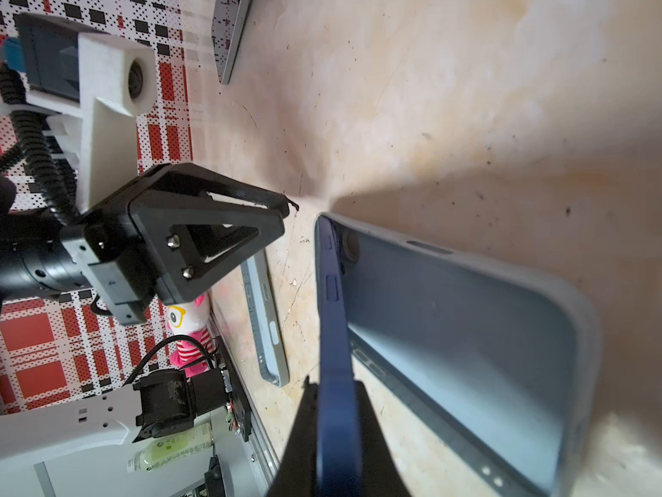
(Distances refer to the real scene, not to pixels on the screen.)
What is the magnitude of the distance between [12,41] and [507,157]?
0.23 m

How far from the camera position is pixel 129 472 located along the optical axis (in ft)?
2.81

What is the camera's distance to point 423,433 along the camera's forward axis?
14.7 centimetres

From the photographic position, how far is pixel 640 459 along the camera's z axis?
0.251 ft

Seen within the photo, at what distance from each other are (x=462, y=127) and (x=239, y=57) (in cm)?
28.1

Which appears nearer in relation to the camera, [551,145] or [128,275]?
[551,145]

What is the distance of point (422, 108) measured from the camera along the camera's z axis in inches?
4.56

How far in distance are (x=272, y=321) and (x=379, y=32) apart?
0.25 metres

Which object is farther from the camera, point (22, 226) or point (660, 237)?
point (22, 226)

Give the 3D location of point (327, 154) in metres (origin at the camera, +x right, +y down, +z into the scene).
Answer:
(-0.002, -0.055, 0.180)

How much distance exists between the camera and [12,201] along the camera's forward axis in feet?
0.57

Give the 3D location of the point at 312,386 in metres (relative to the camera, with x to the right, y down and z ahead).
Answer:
(-0.005, 0.039, 0.089)

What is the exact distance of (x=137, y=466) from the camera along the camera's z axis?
840mm

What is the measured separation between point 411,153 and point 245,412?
0.46 meters

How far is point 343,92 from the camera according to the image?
15.7 centimetres

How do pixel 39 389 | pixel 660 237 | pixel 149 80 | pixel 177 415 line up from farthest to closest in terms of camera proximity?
pixel 39 389 → pixel 177 415 → pixel 149 80 → pixel 660 237

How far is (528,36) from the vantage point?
8.2 cm

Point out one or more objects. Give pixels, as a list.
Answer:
- pale grey-blue phone case (475,347)
